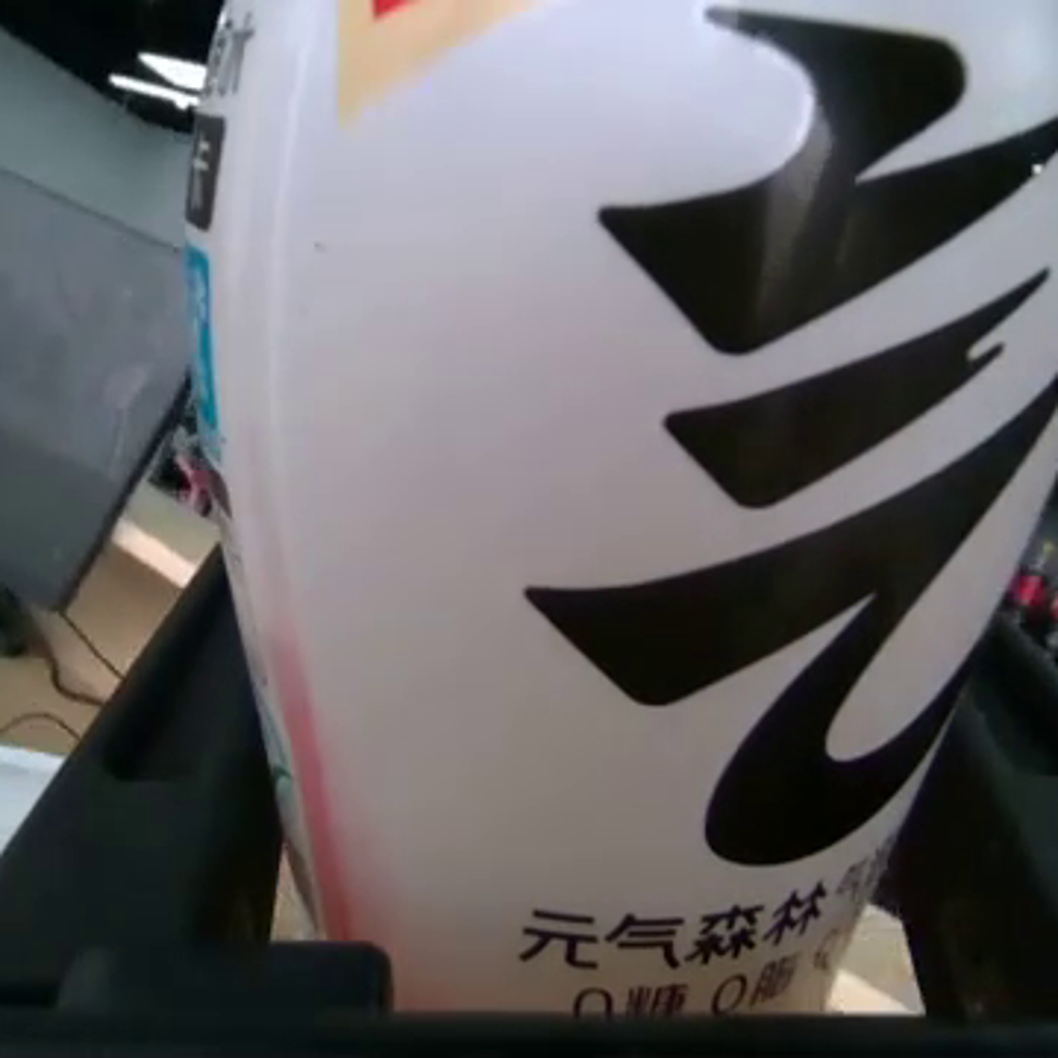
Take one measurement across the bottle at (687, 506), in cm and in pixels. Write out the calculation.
True size ≈ 5.9 cm
Opposite edges: (224, 506), (1041, 506)
Size in the image = 1041 − 224 = 817 px
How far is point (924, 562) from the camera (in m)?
0.07
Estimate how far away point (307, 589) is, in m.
0.07
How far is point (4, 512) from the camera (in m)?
0.70
